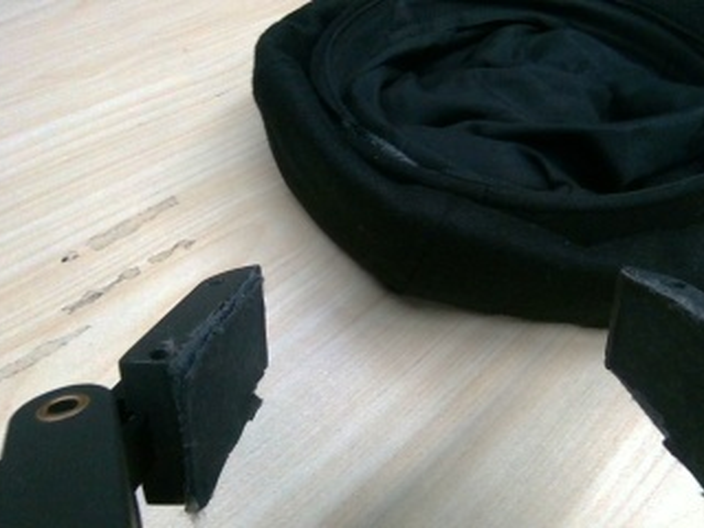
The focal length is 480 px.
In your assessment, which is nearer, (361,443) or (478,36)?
(361,443)

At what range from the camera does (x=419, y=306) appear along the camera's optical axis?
0.184 metres

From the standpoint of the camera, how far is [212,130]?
0.249 meters

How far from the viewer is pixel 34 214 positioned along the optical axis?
0.710 feet

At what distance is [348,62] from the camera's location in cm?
21.9

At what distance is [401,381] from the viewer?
0.547 feet

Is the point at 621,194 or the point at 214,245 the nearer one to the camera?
the point at 621,194

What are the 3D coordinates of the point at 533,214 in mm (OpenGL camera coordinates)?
(59, 16, -150)

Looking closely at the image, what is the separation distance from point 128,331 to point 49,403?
12.2cm

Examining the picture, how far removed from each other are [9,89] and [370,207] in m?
0.227

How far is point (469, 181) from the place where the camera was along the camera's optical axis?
6.03 inches

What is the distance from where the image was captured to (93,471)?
54 millimetres

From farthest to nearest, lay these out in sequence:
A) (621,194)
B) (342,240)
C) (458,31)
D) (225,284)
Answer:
(458,31)
(342,240)
(621,194)
(225,284)

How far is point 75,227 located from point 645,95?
262mm

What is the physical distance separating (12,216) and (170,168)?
0.066 metres

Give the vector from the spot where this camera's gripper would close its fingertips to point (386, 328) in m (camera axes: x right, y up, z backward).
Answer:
(-0.007, -0.017, -0.067)

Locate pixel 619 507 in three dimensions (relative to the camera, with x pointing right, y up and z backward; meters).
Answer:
(0.082, -0.075, -0.139)

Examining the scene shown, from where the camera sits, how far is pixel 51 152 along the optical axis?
0.239 meters

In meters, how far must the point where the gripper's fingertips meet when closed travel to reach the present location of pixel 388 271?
0.064

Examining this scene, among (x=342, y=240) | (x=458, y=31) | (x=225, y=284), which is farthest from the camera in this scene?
(x=458, y=31)

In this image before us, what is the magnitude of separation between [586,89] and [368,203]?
12.9 centimetres

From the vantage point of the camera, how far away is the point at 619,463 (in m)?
0.147

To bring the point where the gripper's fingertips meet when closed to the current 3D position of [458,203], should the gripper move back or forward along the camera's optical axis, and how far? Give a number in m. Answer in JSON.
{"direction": "forward", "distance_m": 0.041}

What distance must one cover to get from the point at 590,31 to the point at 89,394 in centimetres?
28.7

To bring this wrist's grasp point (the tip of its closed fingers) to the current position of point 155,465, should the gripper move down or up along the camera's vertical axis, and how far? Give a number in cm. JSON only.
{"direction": "down", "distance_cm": 2.2}

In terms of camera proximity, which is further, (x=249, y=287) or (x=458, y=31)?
(x=458, y=31)

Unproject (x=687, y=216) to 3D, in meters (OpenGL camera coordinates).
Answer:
(0.120, 0.017, -0.160)
